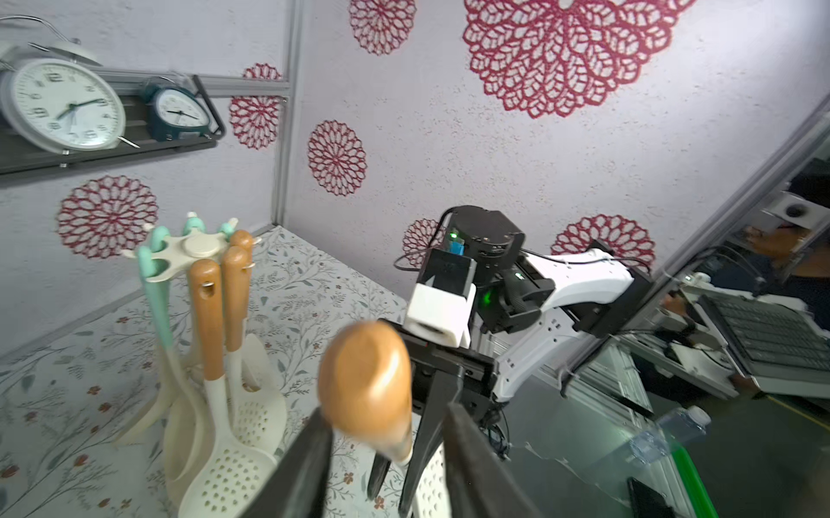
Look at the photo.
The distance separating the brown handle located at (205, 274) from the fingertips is 203 millimetres.
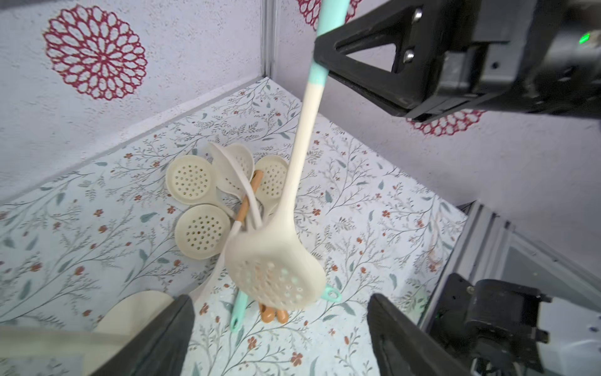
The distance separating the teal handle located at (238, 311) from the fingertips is 311 millimetres.
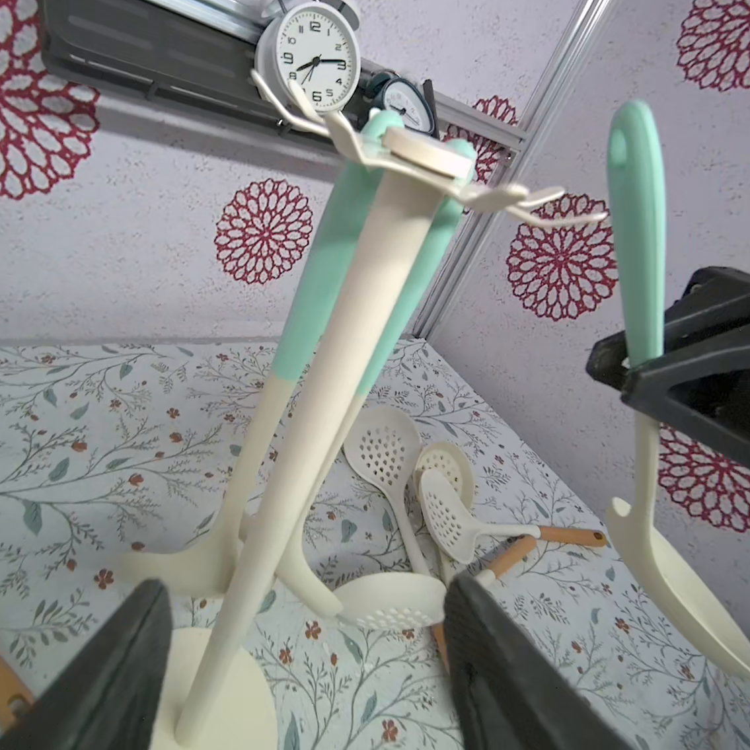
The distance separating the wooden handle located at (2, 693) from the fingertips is 336 millimetres.
